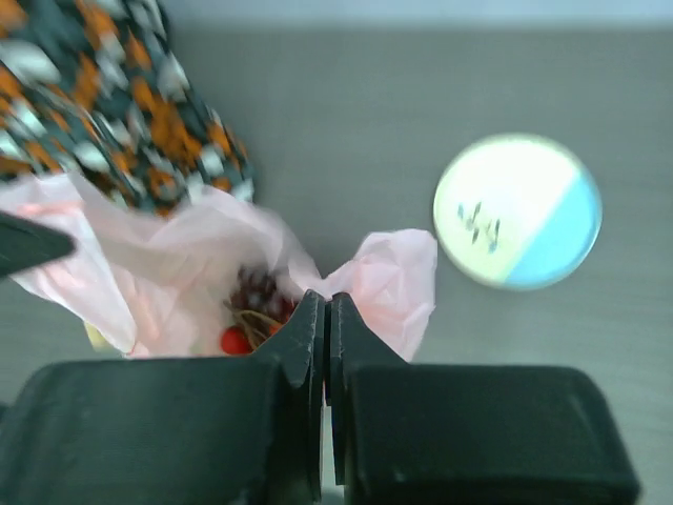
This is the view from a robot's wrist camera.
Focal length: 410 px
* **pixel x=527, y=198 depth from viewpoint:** 54.9 cm.
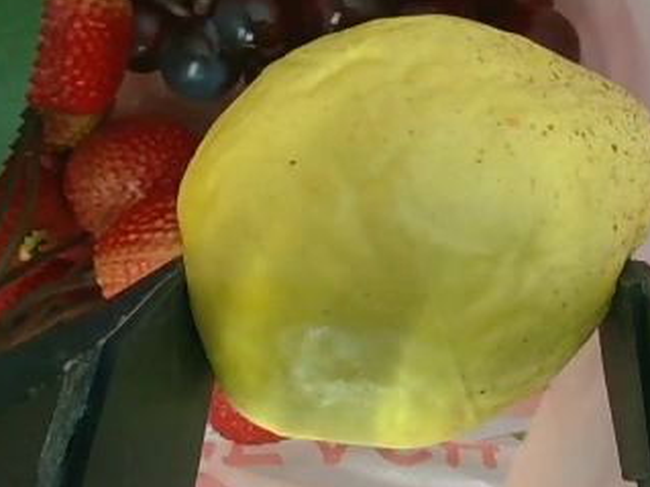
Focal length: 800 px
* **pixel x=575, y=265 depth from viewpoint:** 11.5 cm.
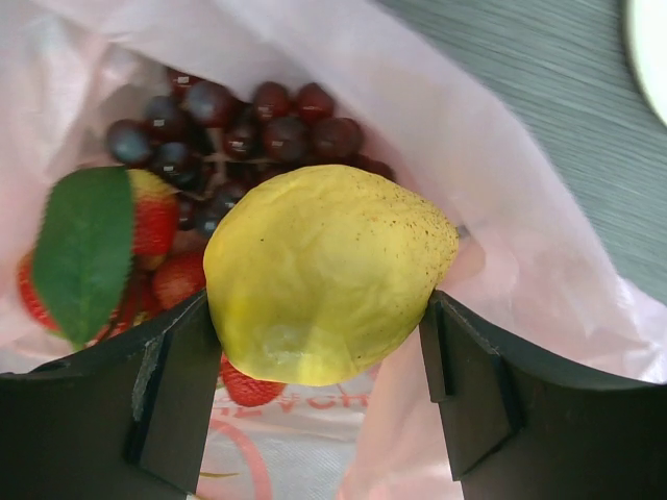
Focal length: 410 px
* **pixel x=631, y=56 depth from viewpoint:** 20.6 cm.
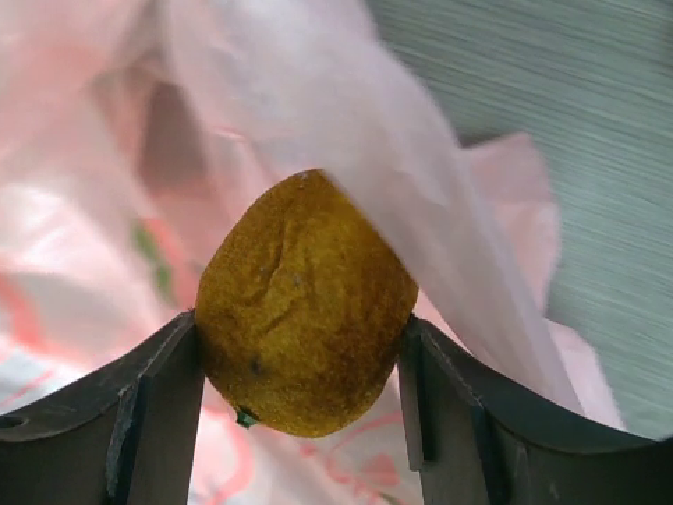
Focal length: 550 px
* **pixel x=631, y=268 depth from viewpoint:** 28.2 cm.
